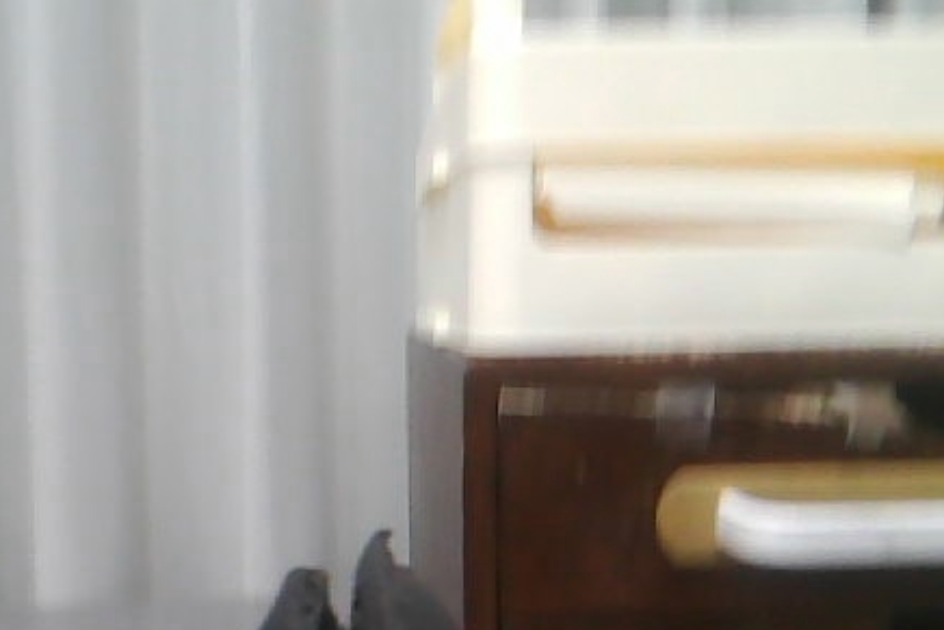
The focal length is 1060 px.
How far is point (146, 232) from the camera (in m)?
0.794
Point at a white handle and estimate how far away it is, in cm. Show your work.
Pixel: (763, 531)
Edges: (881, 566), (883, 501)
Size in pixels = √((883 - 881)² + (566 - 501)²) = 65 px
True size ≈ 2.1 cm
Depth = focal length · true size / size in pixels = 1060 · 2.1 / 65 = 34.2 cm
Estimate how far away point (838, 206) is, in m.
0.374
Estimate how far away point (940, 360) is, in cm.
37.4
